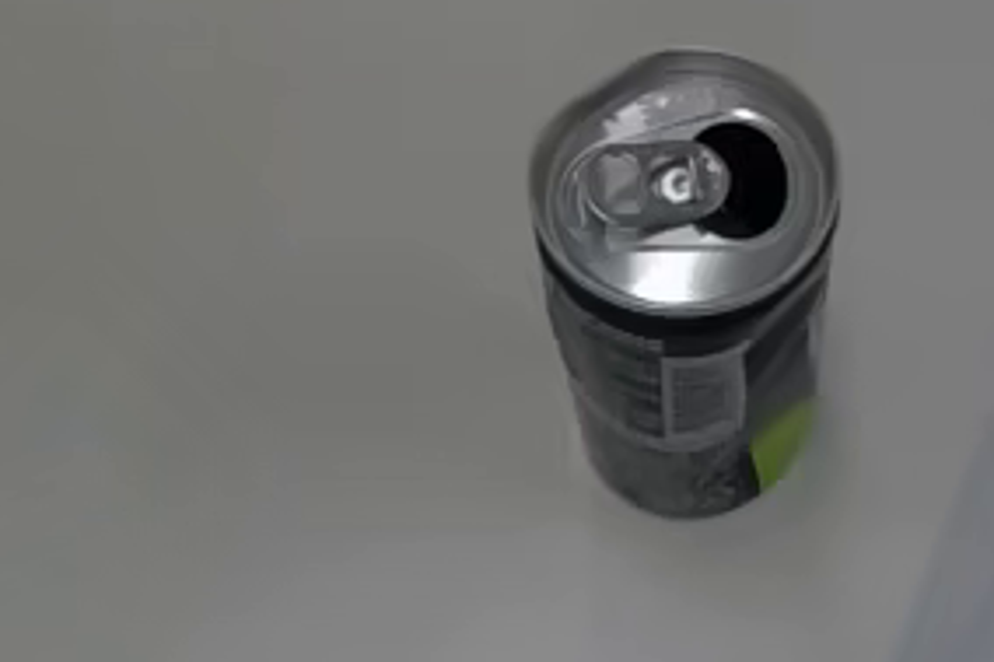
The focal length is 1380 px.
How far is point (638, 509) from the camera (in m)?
0.319
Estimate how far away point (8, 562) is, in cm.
34.2
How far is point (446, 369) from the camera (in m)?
0.341
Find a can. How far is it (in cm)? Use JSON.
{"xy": [680, 236], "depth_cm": 22.9}
